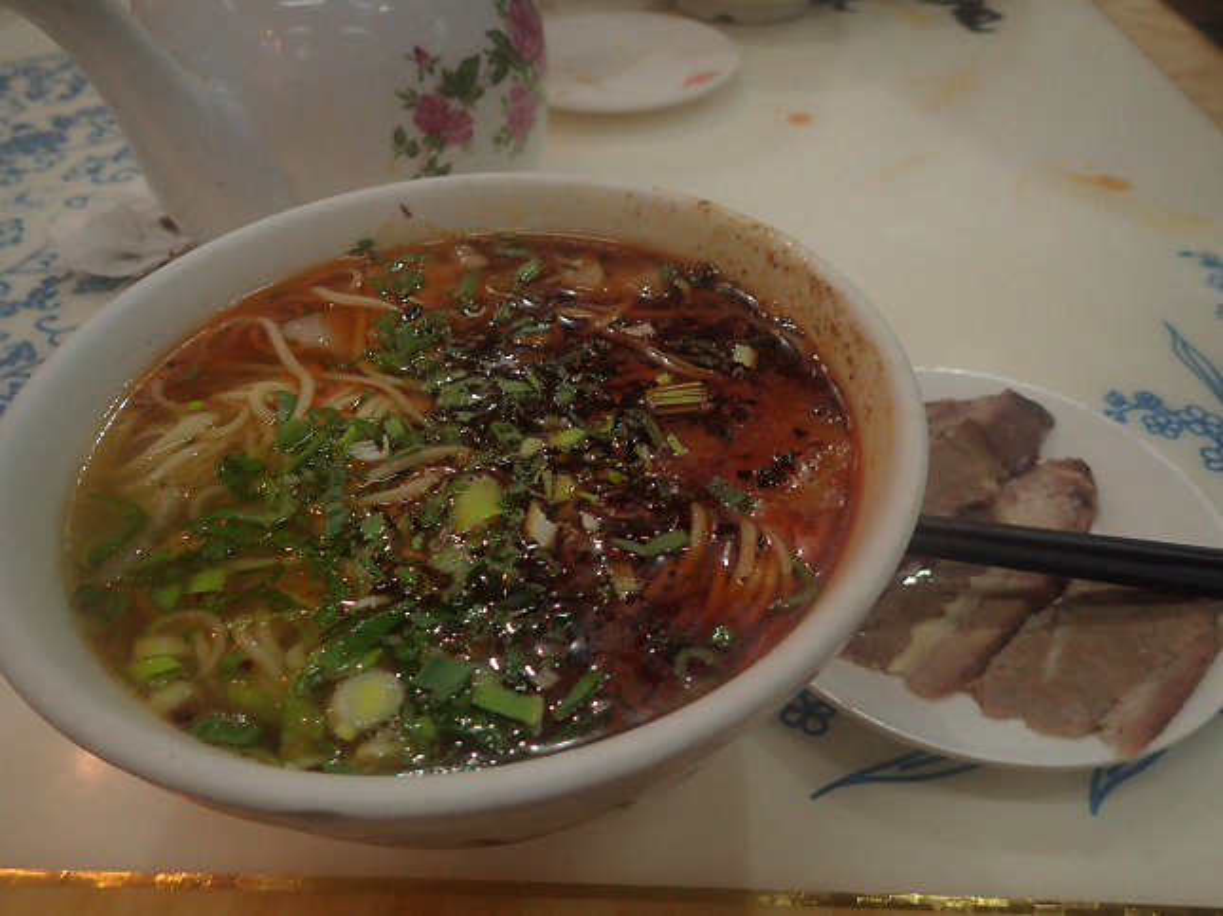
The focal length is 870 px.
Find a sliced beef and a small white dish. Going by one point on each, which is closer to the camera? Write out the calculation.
Sliced beef: at (973, 598), depth: about 24.4 cm
Small white dish: at (634, 61), depth: about 52.3 cm
Depths: 24.4 < 52.3
Closer to the camera: sliced beef
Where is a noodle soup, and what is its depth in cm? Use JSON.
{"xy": [457, 507], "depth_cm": 20.5}
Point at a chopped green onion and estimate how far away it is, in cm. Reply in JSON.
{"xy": [655, 543], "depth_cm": 19.8}
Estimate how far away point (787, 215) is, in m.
0.41
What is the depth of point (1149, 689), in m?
0.22
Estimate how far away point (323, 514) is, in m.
0.20
